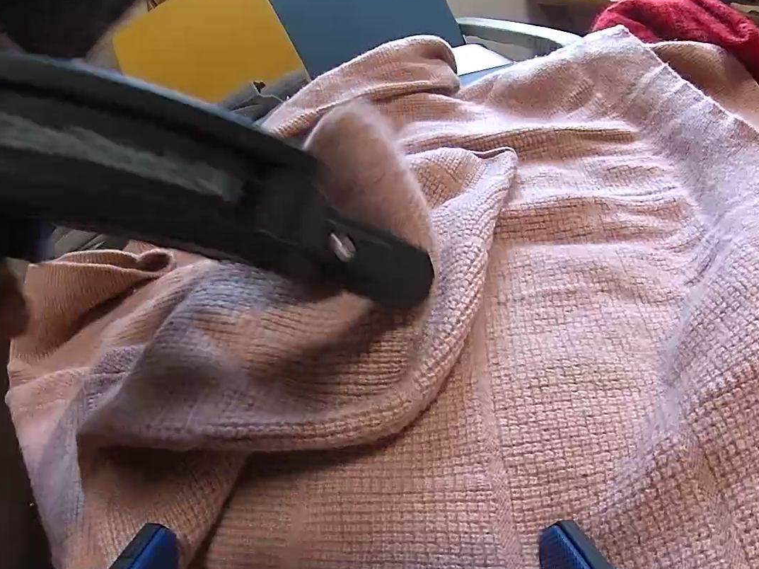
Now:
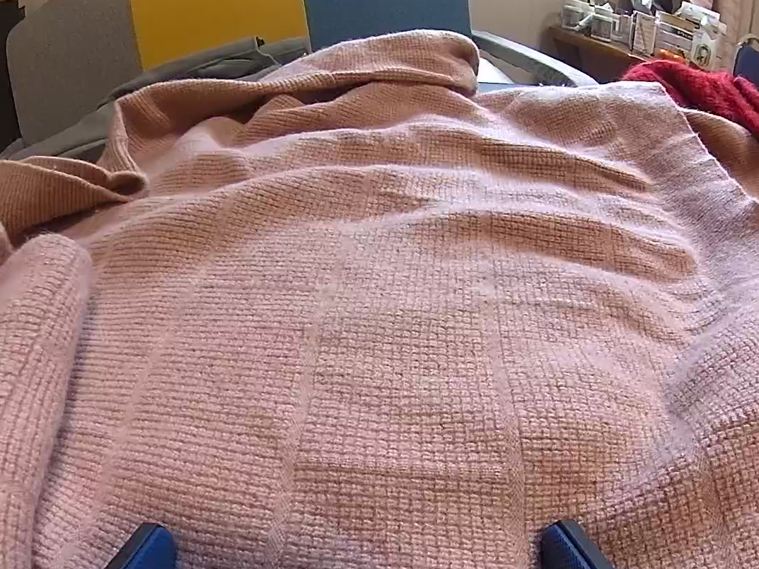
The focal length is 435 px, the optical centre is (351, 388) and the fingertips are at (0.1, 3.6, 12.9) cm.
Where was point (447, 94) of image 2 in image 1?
[428, 99]
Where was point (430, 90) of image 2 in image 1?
[411, 100]
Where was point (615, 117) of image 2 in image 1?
[589, 73]
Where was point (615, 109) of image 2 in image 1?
[587, 65]
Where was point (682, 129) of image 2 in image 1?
[652, 64]
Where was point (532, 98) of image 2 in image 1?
[509, 79]
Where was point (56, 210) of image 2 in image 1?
[97, 298]
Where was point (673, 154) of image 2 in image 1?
[649, 92]
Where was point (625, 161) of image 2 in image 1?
[608, 116]
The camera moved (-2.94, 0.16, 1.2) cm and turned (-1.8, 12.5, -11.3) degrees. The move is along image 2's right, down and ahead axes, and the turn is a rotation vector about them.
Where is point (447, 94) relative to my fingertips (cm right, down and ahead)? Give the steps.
In image 1: (428, 99)
Lens distortion: too large to triangulate
Depth ≈ 23.3 cm
Right of the camera ≈ 6.3 cm
Down from the camera ≈ -19.3 cm
Offset = (right, down, depth) − fingertips = (6.3, -19.3, 23.3) − (0.1, 3.6, 12.9) = (6.2, -22.9, 10.4) cm
Would closing now pinch that exact spot? no
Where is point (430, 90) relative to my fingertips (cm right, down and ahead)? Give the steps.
In image 1: (411, 100)
Lens distortion: large, but it has little effect on this depth
Without the rotation = (411, 100) rotated by (1.8, -12.5, 11.3) degrees = (373, 94)
Parallax in x = 373 − 430 = -57 px
Pixels from centre = 373 − 351 = 22 px
Depth = (focal length × move right − pixels from centre × move ahead) ÷ parallax = (435 × (-2.94) − 22 × 1.2) ÷ (-57) = (-1278.9 − 26.4) ÷ (-57) = -1305.3 ÷ (-57) = 22.9 cm
Right of the camera ≈ 5.1 cm
Down from the camera ≈ -19.1 cm
Offset = (right, down, depth) − fingertips = (5.1, -19.1, 22.9) − (0.1, 3.6, 12.9) = (5.0, -22.7, 10.0) cm
Would closing now pinch that exact spot? no
